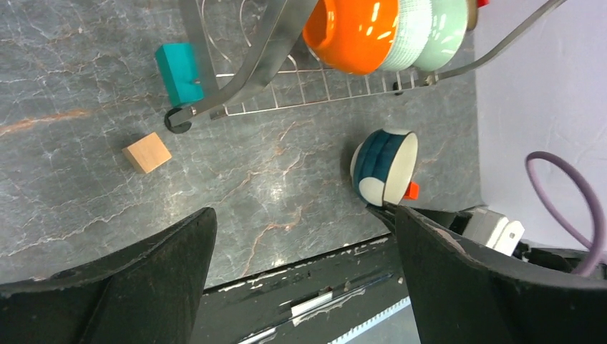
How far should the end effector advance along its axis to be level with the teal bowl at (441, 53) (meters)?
Something like 0.28 m.
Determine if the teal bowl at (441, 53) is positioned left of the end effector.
No.
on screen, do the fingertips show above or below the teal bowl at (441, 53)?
In the image, the fingertips are below the teal bowl at (441, 53).
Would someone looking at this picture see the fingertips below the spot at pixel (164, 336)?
No.
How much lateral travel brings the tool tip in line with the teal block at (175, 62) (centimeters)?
I'd say 11 cm to the left.
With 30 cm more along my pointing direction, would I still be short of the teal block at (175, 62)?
No.
